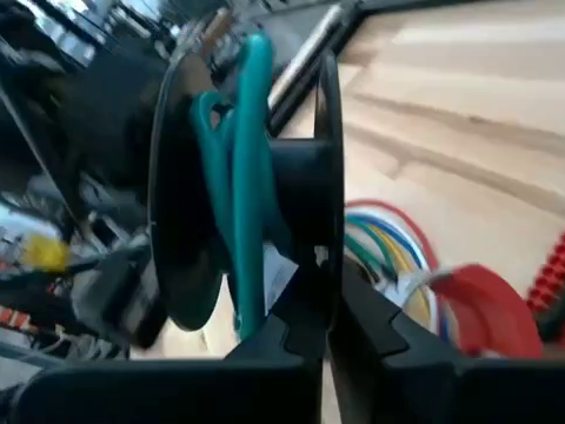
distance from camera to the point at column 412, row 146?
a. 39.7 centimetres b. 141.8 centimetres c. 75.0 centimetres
a
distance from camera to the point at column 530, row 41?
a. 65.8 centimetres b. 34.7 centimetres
b
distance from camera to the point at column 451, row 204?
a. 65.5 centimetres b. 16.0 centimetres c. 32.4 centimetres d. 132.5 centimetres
c
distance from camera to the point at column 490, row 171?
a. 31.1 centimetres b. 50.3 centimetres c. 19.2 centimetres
a
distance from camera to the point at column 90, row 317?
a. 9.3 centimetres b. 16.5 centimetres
b
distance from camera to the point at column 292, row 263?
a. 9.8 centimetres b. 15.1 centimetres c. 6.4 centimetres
a
